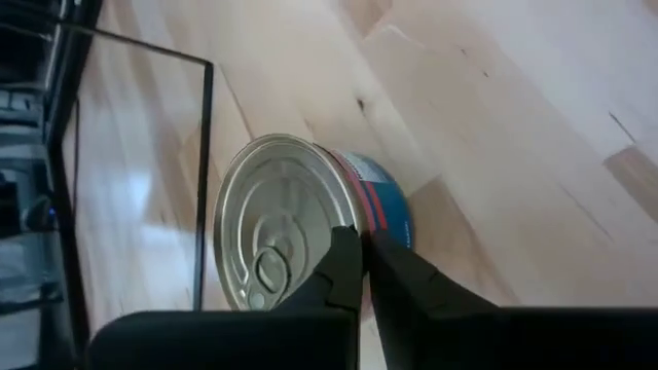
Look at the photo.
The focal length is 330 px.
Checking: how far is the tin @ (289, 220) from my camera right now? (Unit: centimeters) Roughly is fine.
~12 cm

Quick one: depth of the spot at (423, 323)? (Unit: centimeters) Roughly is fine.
~6 cm

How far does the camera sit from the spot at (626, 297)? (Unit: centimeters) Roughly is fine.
~8 cm

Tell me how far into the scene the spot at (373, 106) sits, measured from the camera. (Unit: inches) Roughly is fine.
~5 in

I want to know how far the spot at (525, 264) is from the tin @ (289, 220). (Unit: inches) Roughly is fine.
~3 in

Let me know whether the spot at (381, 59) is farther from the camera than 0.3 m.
no

